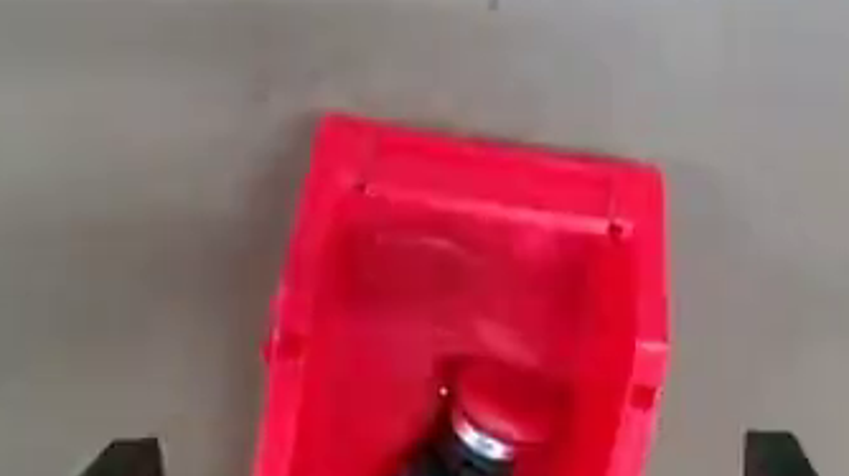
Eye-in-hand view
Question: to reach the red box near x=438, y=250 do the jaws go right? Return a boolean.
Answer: false

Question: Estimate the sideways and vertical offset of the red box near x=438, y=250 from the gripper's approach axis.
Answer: left by 1.9 centimeters; down by 2.1 centimeters

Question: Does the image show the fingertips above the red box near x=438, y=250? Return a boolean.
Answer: false

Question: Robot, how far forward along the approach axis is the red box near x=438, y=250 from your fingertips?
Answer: 18.5 centimeters

